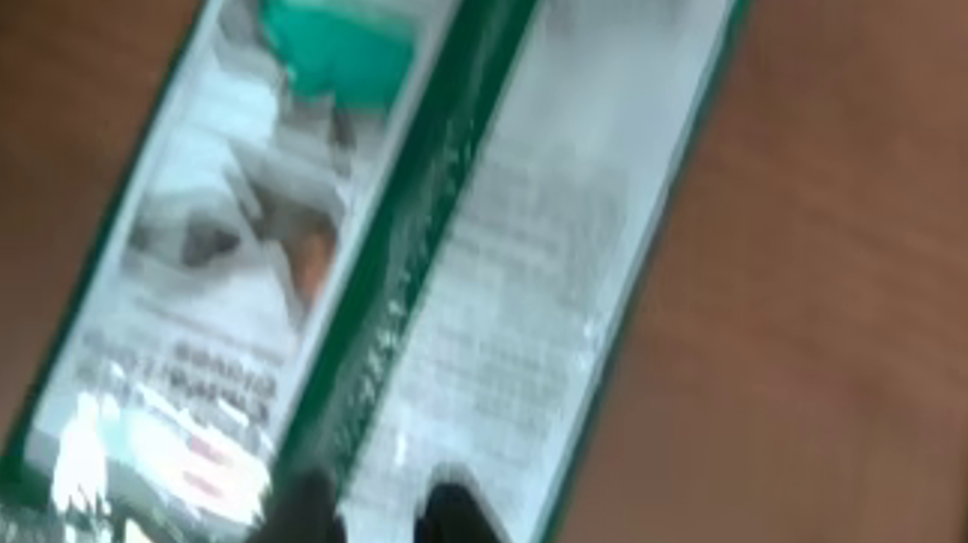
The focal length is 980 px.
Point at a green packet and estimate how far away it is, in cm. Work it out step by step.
Location: (373, 250)
Opposite edges: (177, 62), (652, 240)
Apparent size = √((652 - 177)² + (240 - 62)²) = 507 px
True size ≈ 13.2 cm
Depth = focal length × true size / apparent size = 980 × 13.2 / 507 = 25.5 cm
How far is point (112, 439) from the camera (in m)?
0.247
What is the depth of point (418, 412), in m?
0.245
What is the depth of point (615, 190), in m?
0.251
